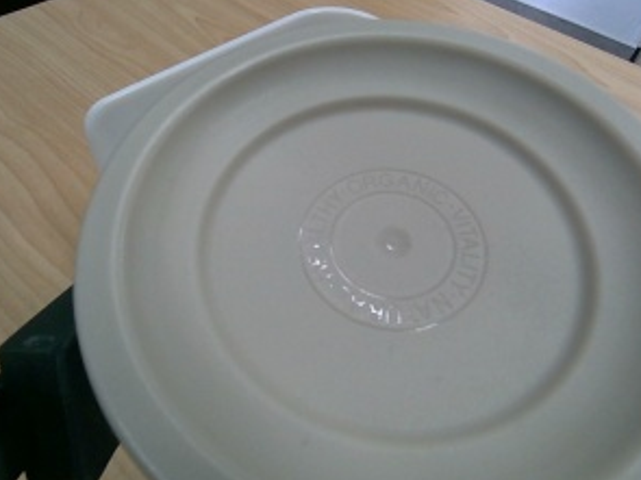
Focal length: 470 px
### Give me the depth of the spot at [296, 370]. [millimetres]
roughly 67 millimetres

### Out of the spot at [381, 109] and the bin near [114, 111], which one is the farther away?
the bin near [114, 111]

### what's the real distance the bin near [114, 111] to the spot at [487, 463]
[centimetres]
roughly 16 centimetres

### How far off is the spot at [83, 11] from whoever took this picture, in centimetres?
roughly 38 centimetres

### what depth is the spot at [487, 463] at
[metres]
roughly 0.06 metres

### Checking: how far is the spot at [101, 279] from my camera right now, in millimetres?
roughly 66 millimetres

